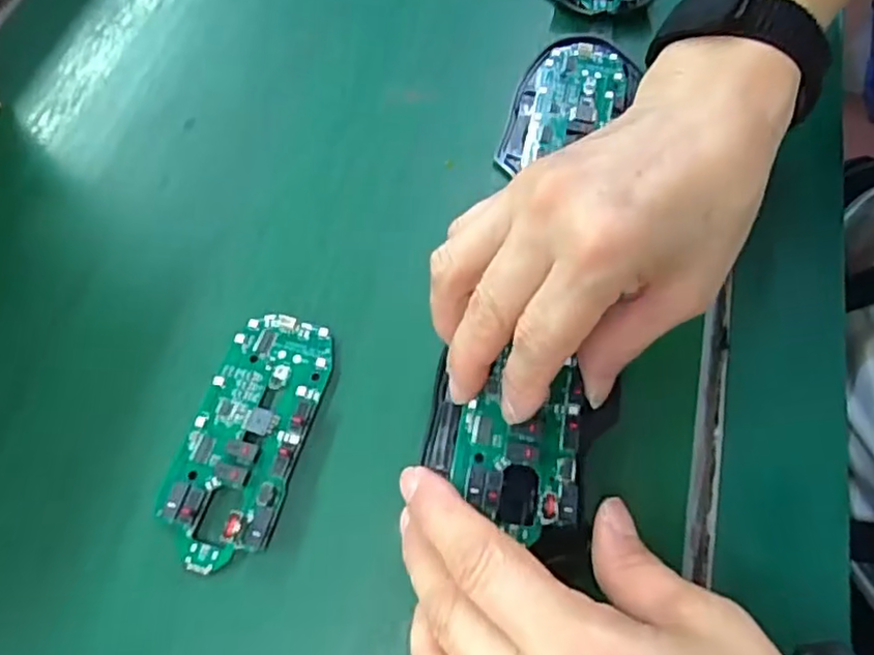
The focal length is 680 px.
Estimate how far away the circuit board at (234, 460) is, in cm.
27.0
